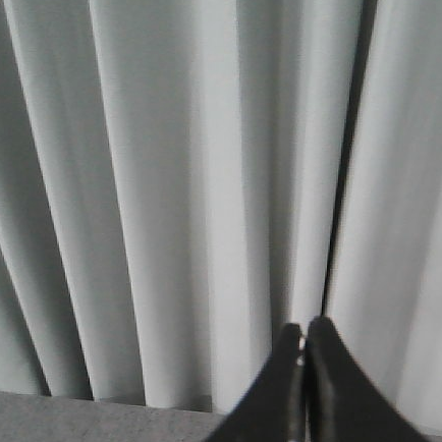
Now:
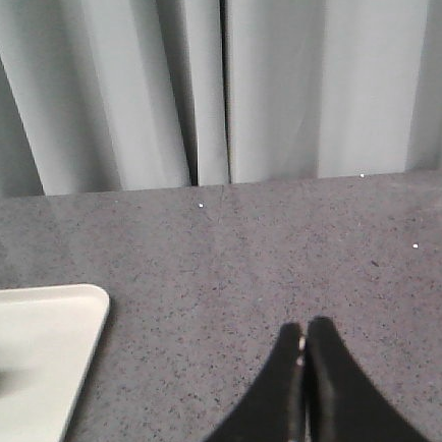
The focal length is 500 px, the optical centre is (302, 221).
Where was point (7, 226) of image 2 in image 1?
[111, 440]
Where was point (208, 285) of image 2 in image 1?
out of view
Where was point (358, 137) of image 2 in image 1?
[439, 396]
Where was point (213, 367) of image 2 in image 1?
out of view
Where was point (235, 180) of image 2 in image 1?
hidden
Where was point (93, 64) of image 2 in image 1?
[208, 310]
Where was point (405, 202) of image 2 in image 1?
out of view
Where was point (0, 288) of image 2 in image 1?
out of view
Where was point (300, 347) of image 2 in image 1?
on the gripper
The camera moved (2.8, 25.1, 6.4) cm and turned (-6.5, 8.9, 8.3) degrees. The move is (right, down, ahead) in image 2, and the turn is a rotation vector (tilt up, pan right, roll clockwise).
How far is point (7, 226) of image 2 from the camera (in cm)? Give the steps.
Match in image 1: (111, 440)
Lens distortion: small
Corrected for the turn = (111, 440) rotated by (6.5, -8.9, -8.3) degrees = (59, 419)
Parallax in y = 419 - 226 = 193 px
Pixels from centre = 419 - 221 = 198 px
Depth = (focal length * move down - pixels from centre * move ahead) / parallax = (500 * 25.1 - 198 * 6.4) / 193 = (12550 - 1267.2) / 193 = 11282.8 / 193 = 58.5 cm
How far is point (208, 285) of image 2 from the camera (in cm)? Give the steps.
Match in image 1: out of view, so can't triangulate
Depth ≈ 49.4 cm
